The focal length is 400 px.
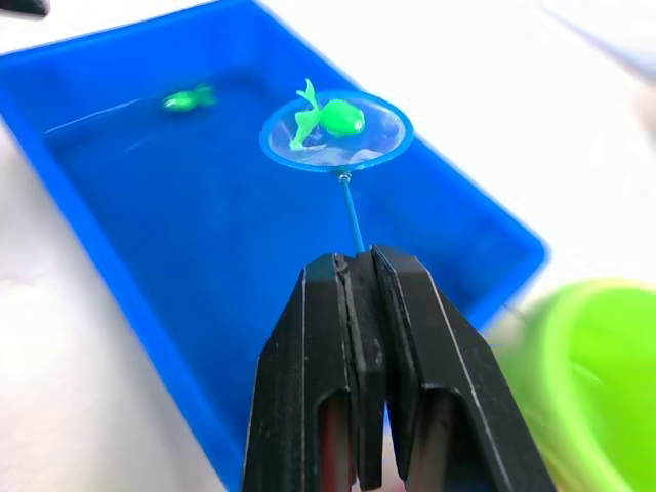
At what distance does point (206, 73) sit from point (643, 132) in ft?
1.480

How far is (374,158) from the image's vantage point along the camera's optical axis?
0.187m

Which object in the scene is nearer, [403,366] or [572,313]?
[403,366]

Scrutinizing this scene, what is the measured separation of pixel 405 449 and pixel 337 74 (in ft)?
0.832

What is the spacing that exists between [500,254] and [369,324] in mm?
184

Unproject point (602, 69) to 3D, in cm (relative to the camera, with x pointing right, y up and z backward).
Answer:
(34.2, 21.5, -49.1)

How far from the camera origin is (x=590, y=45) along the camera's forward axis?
516 millimetres

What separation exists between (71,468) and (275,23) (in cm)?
30.7

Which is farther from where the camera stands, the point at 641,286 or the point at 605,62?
the point at 605,62

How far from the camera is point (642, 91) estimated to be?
473 millimetres

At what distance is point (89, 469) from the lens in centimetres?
19.3

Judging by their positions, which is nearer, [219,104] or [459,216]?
[459,216]

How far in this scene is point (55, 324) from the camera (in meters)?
0.229

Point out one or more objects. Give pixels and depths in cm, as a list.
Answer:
- green toy fish [334, 118]: 19.4 cm

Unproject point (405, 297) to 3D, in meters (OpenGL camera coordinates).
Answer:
(0.013, -0.009, -0.067)

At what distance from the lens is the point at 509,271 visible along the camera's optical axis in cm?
22.3

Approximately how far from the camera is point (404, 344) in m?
0.062

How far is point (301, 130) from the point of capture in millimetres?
197
